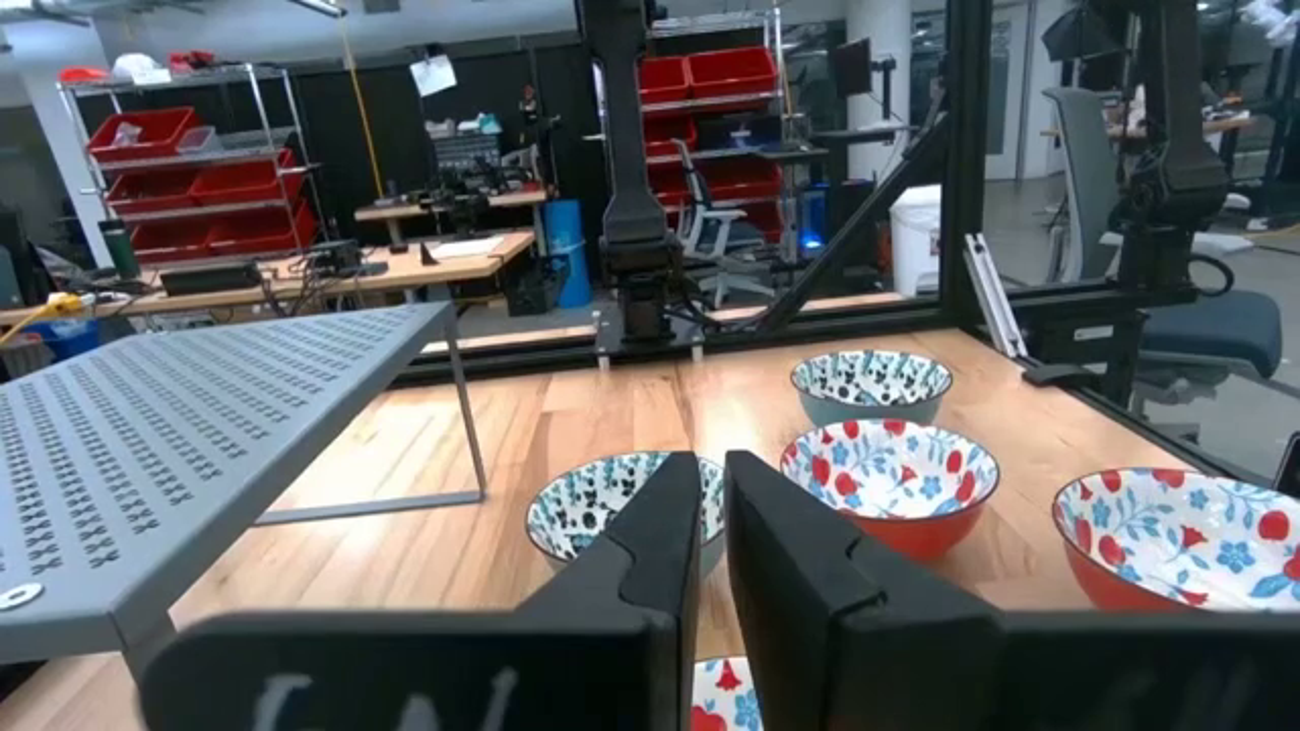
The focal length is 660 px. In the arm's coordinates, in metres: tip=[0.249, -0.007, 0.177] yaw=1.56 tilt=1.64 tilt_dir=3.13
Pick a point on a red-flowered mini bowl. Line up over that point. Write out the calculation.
Red-flowered mini bowl: at (900, 474)
Going straight down, the gripper lands: below the image
Gap right in the image ≈ 0.135 m
Gap up in the image ≈ 0.290 m
Image right, in the arm's axes = (cos(yaw), sin(yaw)) = (cos(1.56), sin(1.56)) = (0.011, 1.000)
Image up, in the arm's axes = (-sin(yaw), cos(yaw)) = (-1.000, 0.011)
Move = gap right * image right + gap up * image up = 0.135 * (0.011, 1.000) + 0.290 * (-1.000, 0.011) = (-0.289, 0.138) m
Target = tip + move = (0.249, -0.007) + (-0.289, 0.138) = (-0.040, 0.131) m
Length of the move = sqrt((-0.289)^2 + 0.138^2) = 0.320 m
Lined up already (within 0.02 m)? 0.320 >= 0.02, so no
